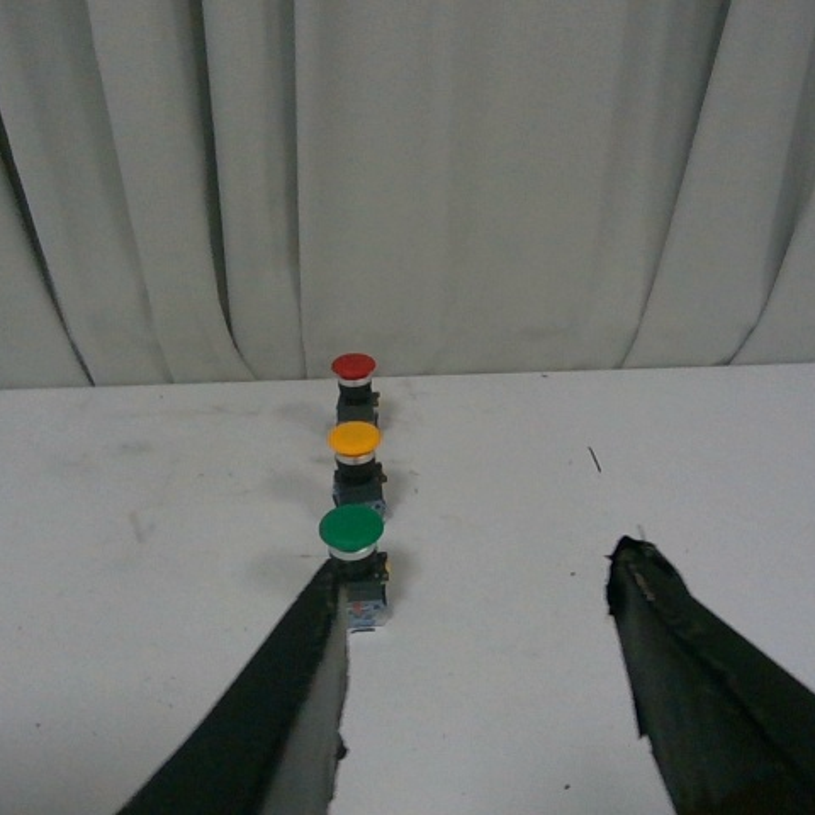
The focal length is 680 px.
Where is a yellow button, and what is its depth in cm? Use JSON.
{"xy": [354, 437], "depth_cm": 47.4}
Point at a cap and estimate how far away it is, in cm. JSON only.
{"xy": [350, 527], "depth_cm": 40.2}
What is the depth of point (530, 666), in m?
0.40
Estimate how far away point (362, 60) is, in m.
0.52
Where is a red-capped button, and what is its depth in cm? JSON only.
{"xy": [350, 365], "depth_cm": 57.5}
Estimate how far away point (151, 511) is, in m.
0.53
